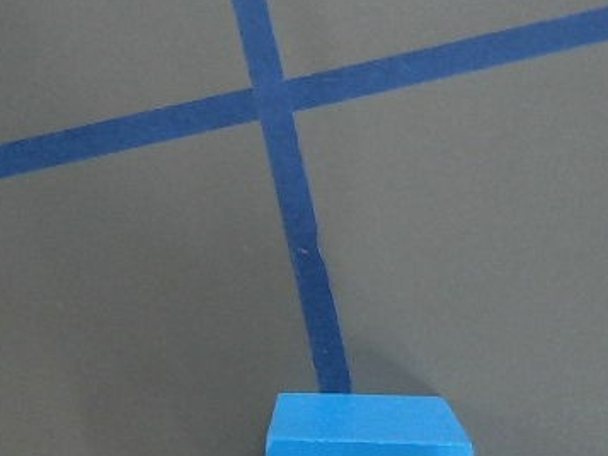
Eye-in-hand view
camera distance: pixel (x=240, y=210) less than the blue block near (x=368, y=443)? Yes or no?
No
How far back from the lens is pixel (x=138, y=194)? Measure in centimetres.
24.2
How far apart, point to point, are pixel (x=240, y=210) and the blue block near (x=368, y=443)? Measure in centimetres.
8.3
Distance, pixel (x=154, y=157) to pixel (x=349, y=46)? Measure in centimetres.
6.8
what is distance of pixel (x=154, y=157) to the camera
Measure in centimetres.
24.1
Let me know the depth of pixel (x=607, y=109). Measure in centimetres.
23.5
